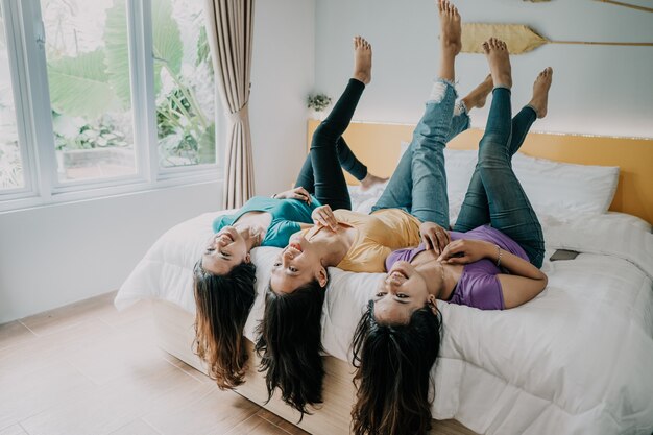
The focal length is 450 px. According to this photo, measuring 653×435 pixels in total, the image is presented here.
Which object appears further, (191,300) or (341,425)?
(191,300)

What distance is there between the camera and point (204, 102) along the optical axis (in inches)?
140

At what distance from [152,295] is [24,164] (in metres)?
1.22

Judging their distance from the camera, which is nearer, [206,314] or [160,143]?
[206,314]

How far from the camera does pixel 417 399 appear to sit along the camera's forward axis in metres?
1.24

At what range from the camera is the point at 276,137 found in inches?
159

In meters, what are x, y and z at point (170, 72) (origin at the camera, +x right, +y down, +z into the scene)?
(-1.12, -1.05, 3.27)

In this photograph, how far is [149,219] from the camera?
3.11 metres

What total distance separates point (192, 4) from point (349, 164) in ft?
6.08

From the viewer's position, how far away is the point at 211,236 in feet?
6.36

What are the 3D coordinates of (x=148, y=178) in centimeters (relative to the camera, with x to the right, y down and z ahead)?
(-124, -27, 317)

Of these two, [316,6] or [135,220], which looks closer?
[135,220]

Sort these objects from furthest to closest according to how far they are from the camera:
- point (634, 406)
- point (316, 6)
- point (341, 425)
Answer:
point (316, 6) > point (341, 425) > point (634, 406)

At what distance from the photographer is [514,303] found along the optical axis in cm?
136

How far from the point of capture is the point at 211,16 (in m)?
3.22

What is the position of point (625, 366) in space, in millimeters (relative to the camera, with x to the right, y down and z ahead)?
(745, 372, 1131)

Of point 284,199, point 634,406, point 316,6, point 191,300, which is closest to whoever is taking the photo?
point 634,406

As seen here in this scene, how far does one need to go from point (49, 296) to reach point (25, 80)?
123cm

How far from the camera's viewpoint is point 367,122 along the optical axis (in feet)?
12.4

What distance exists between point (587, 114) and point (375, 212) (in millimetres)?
1764

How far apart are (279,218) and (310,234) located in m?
0.29

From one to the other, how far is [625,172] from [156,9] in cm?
323

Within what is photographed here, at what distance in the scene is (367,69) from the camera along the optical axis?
2.36 meters
